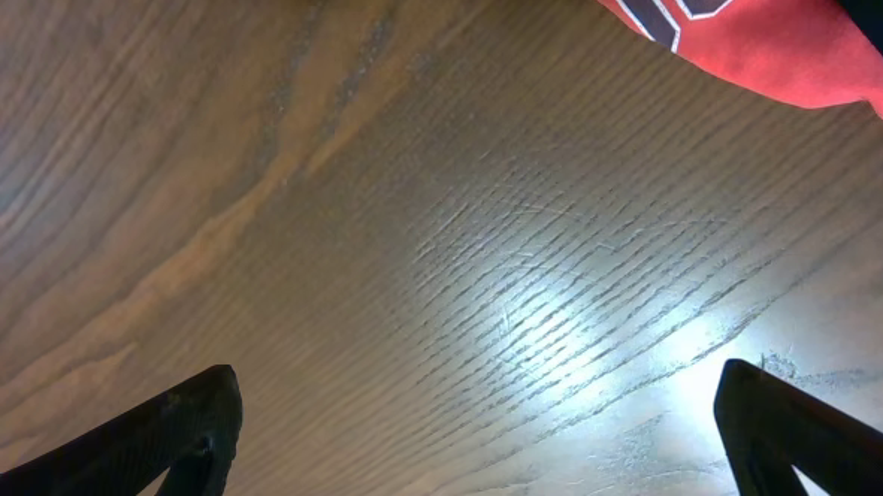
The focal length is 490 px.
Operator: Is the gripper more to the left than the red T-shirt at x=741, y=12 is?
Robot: Yes
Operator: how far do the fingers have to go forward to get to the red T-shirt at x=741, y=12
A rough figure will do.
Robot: 10 centimetres
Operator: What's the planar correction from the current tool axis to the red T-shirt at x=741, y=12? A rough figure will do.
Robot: Right by 9 centimetres and up by 7 centimetres
